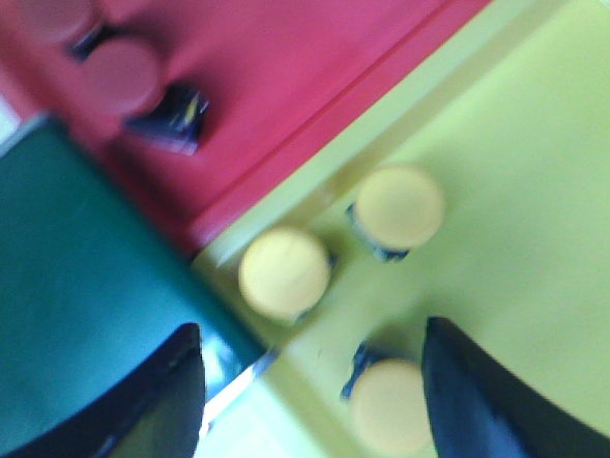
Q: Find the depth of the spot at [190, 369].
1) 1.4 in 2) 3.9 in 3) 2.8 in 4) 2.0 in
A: 2
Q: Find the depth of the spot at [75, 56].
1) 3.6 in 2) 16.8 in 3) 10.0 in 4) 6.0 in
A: 3
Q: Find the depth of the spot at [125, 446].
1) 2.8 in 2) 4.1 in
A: 1
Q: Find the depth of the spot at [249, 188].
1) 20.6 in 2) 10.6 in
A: 2
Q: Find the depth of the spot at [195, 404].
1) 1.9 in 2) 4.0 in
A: 2
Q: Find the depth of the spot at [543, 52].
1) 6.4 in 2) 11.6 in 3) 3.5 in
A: 2
